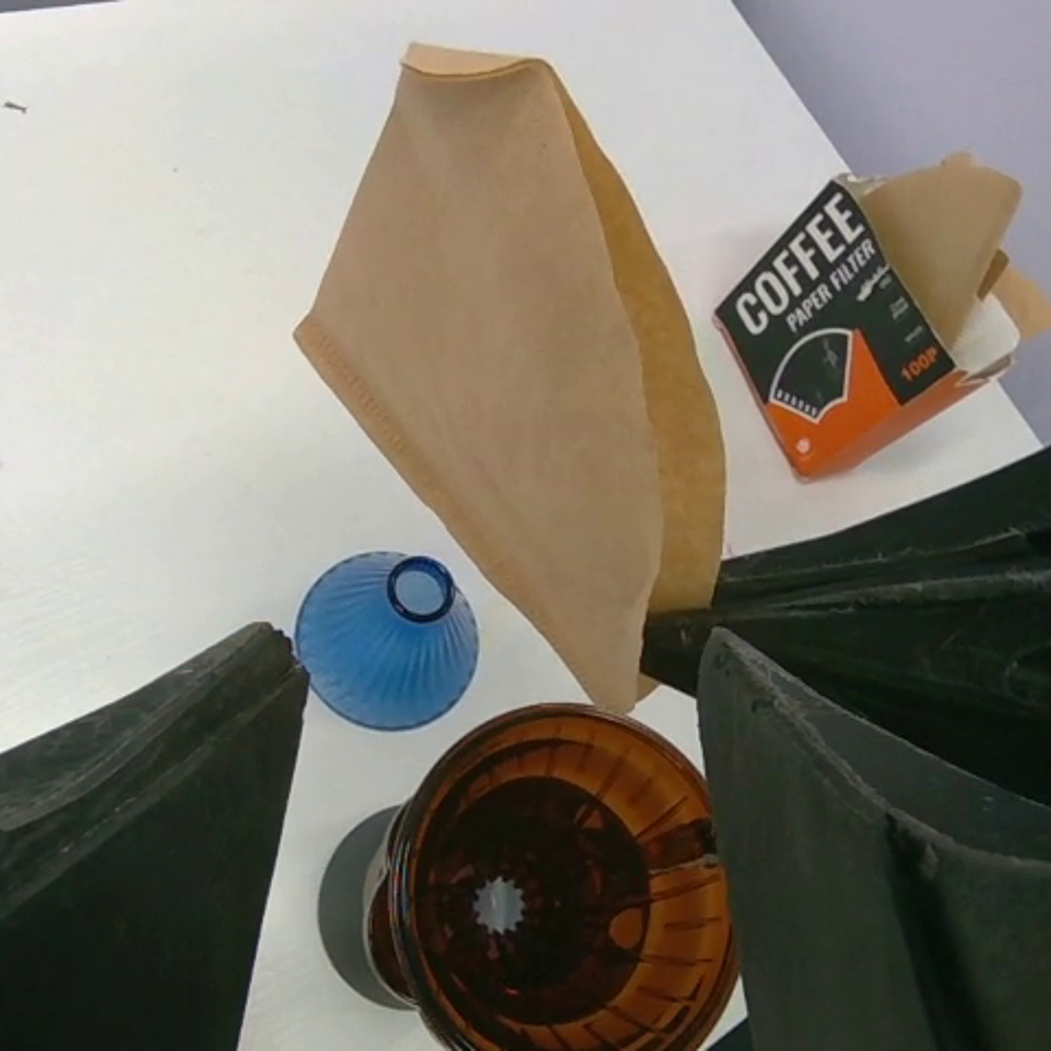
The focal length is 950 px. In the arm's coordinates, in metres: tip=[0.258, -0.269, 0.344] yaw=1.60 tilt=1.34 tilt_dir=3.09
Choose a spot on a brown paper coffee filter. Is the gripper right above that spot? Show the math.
Brown paper coffee filter: at (495, 333)
Where the gripper would land: (293, 864)
Offset right in the image ≈ -0.005 m, after correcting for the viewing angle (in raw pixels, the point is right of the landing spot)
Offset up in the image ≈ 0.048 m
Image right, in the arm's axes = (cos(yaw), sin(yaw)) = (cos(1.60), sin(1.60)) = (-0.029, 1.000)
Image up, in the arm's axes = (-sin(yaw), cos(yaw)) = (-1.000, -0.029)
Move = offset right × image right + offset up × image up = -0.005 × (-0.029, 1.000) + 0.048 × (-1.000, -0.029) = (-0.048, -0.006) m
Goal = tip + move = (0.258, -0.269) + (-0.048, -0.006) = (0.210, -0.275) m
Length of the move = √((-0.048)² + (-0.006)²) = 0.048 m
Lined up (within 0.02 m)? 0.048 ≥ 0.02, so no
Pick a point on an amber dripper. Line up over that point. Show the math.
Amber dripper: at (535, 892)
Where the gripper would land: (293, 864)
Offset right in the image ≈ 0.073 m
Offset up in the image ≈ -0.020 m
Image right, in the arm's axes = (cos(yaw), sin(yaw)) = (cos(1.60), sin(1.60)) = (-0.029, 1.000)
Image up, in the arm's axes = (-sin(yaw), cos(yaw)) = (-1.000, -0.029)
Move = offset right × image right + offset up × image up = 0.073 × (-0.029, 1.000) + (-0.020) × (-1.000, -0.029) = (0.018, 0.074) m
Goal = tip + move = (0.258, -0.269) + (0.018, 0.074) = (0.276, -0.195) m
Length of the move = √(0.018² + 0.074²) = 0.076 m
Lined up before moving (within 0.02 m)? 0.076 ≥ 0.02, so no
